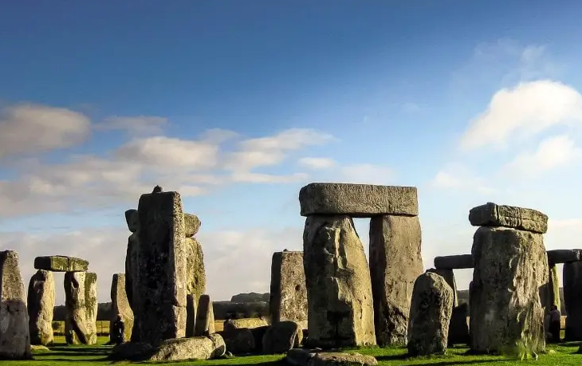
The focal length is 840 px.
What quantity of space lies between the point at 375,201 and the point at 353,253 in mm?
1415

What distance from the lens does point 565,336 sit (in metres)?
19.9

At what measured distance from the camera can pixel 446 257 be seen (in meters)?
23.8

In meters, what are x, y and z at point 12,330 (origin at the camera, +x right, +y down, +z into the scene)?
(-4.57, 2.43, 14.22)

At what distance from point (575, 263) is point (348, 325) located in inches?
302

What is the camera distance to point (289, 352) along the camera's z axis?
39.2 ft

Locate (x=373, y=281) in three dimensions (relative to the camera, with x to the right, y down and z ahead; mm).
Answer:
(1670, 1987, 16965)

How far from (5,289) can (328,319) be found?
5.55m

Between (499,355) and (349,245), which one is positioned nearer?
(499,355)

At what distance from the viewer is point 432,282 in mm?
13001

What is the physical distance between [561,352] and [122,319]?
38.4 feet

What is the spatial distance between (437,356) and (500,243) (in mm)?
2084

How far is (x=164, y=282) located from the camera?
49.6ft

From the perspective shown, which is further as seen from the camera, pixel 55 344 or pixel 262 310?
pixel 262 310

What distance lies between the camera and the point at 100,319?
36245 mm

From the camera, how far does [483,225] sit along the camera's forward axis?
1368cm

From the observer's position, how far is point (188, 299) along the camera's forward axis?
60.6ft

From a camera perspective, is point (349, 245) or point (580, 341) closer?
point (349, 245)

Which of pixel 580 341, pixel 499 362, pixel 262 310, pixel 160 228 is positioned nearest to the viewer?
pixel 499 362

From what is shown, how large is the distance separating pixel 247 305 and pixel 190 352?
31812 millimetres

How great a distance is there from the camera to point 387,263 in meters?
16.8

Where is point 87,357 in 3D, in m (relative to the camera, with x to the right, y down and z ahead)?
(-3.56, 3.07, 15.04)

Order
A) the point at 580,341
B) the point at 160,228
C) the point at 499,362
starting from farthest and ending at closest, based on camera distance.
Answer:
the point at 580,341 > the point at 160,228 > the point at 499,362
